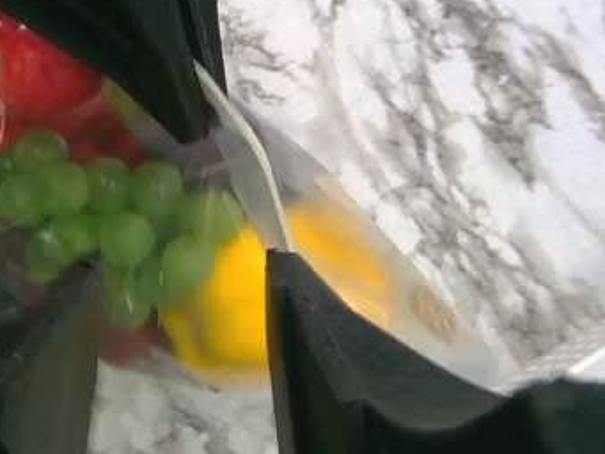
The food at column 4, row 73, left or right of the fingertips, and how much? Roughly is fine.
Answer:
I'd say 6 centimeters left.
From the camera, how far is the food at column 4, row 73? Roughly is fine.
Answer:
Roughly 21 centimeters.
